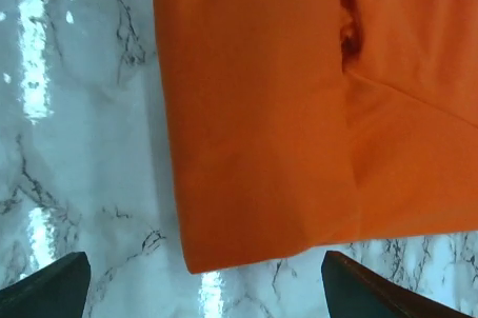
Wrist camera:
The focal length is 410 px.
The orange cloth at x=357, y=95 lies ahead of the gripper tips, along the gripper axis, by 0.09 meters.
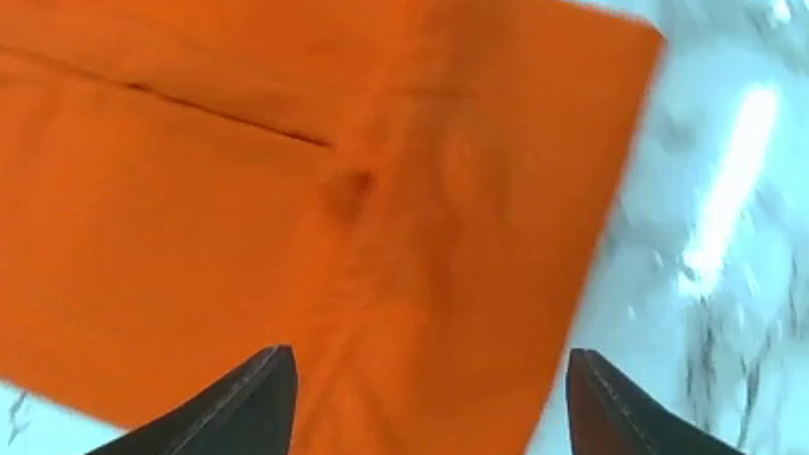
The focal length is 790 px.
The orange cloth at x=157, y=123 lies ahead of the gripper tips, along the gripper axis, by 0.15 meters.
